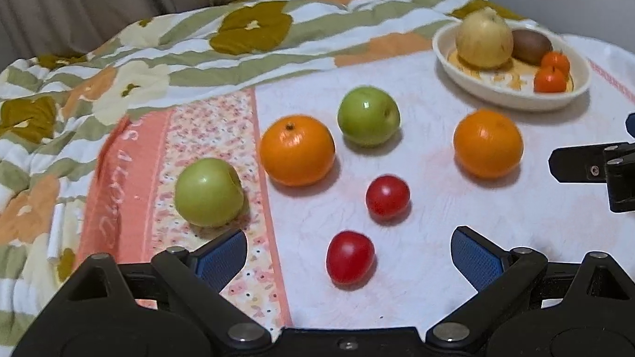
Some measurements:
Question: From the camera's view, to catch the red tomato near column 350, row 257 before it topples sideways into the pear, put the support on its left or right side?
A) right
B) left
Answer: A)

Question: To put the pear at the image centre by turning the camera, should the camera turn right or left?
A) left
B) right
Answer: B)

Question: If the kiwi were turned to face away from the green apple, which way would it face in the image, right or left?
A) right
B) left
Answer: A)

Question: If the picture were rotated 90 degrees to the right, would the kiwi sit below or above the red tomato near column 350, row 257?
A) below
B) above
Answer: A)

